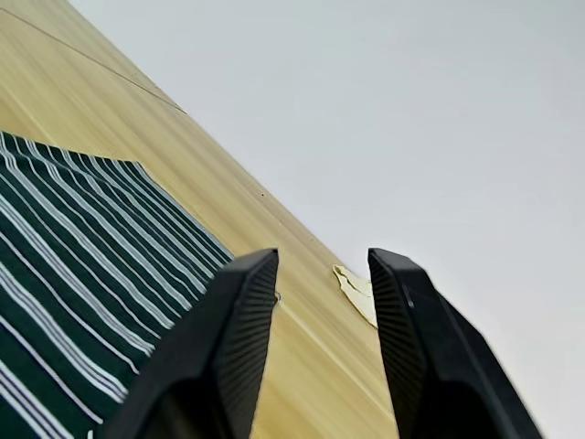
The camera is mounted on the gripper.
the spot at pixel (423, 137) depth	64 cm
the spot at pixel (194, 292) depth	28 cm
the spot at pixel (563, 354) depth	60 cm
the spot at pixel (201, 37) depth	72 cm
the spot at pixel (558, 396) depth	60 cm
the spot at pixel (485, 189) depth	62 cm
